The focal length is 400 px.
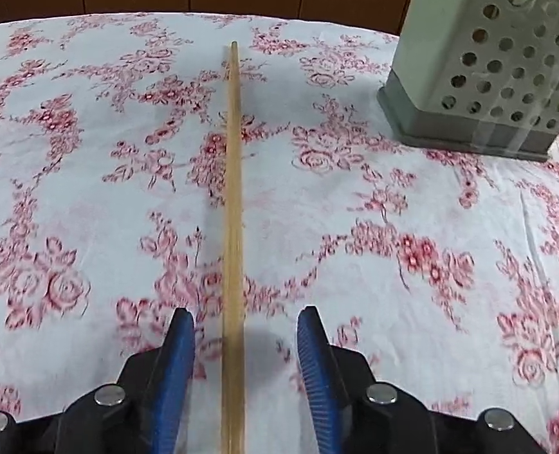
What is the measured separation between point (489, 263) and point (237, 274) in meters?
0.116

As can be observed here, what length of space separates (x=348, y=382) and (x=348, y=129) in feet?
0.515

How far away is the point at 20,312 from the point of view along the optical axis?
11.8cm

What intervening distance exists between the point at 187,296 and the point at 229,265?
0.020m

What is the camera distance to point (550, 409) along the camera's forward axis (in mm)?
123

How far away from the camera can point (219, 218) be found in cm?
15.9

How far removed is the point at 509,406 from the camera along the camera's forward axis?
124 mm

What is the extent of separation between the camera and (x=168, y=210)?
0.158m

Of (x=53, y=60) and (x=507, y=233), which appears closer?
(x=507, y=233)

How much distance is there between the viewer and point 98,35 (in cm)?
24.3

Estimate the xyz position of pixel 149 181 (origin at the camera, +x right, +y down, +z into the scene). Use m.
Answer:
(-0.057, -0.020, 0.167)

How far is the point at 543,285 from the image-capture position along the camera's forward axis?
6.44 inches

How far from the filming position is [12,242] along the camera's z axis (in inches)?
5.32

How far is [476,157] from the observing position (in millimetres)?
220

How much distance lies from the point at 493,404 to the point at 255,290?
102 mm

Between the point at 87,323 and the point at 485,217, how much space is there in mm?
188

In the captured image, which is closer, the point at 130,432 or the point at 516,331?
the point at 130,432

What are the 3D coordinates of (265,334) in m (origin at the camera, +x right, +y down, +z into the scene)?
(-0.004, 0.036, 0.132)

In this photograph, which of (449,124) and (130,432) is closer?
(130,432)

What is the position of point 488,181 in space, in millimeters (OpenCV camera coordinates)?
(121, -25, 206)

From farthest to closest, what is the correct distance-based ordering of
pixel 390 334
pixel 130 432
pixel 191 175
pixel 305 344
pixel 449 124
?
pixel 449 124, pixel 191 175, pixel 390 334, pixel 305 344, pixel 130 432

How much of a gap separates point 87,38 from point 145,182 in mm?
160

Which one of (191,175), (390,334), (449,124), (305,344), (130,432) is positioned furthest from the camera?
(449,124)
